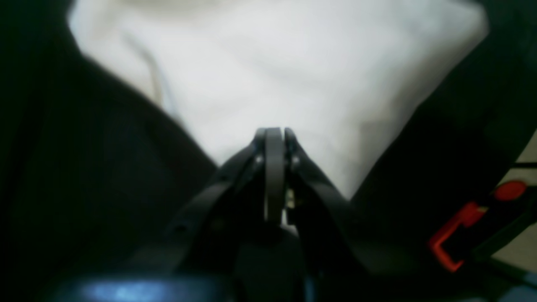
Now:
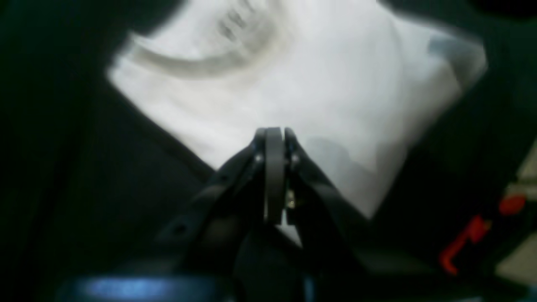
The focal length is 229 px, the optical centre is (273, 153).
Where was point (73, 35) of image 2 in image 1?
out of view
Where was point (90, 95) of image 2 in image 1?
[48, 52]
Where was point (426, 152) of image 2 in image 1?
[415, 131]
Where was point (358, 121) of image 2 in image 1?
[347, 94]
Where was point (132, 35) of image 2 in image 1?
out of view
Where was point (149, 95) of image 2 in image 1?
[116, 55]
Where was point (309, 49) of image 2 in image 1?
[298, 10]
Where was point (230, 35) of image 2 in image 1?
out of view
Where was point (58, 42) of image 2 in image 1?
out of view
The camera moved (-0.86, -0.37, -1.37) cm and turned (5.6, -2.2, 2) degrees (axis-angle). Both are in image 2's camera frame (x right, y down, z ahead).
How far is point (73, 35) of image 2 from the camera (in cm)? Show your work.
Match in image 1: out of view, so can't triangulate
Depth ≈ 21.3 cm
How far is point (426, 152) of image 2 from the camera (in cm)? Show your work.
Match in image 1: (415, 131)
Lens distortion: small
Without the rotation = (415, 131) rotated by (-5.6, 2.2, -2) degrees = (426, 148)
Shift in y = 148 − 152 = -4 px, too small to triangulate
Depth ≈ 20.1 cm
